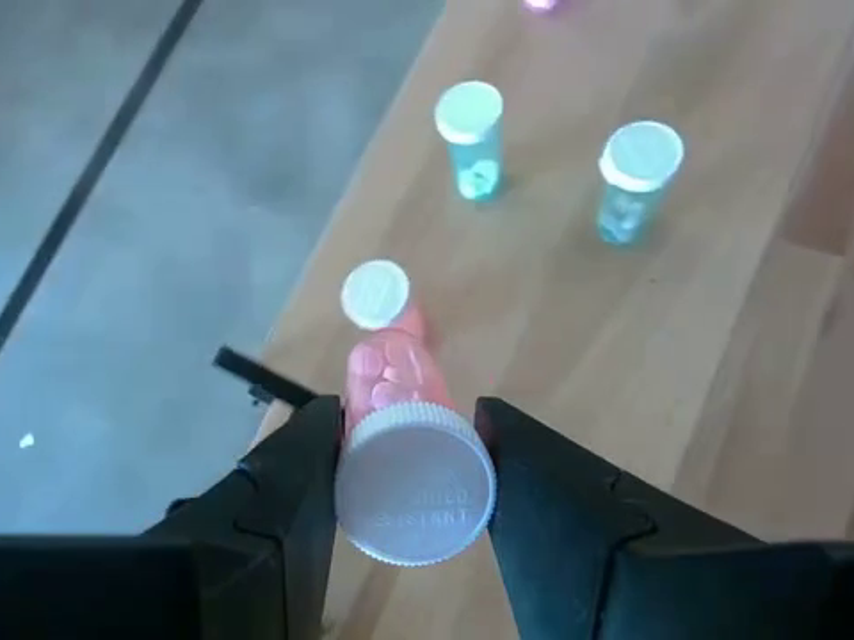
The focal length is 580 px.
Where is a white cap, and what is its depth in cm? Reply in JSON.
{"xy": [415, 488], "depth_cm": 9.1}
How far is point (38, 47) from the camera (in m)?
1.910
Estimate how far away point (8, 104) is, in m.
1.873
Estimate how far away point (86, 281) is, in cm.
158.7
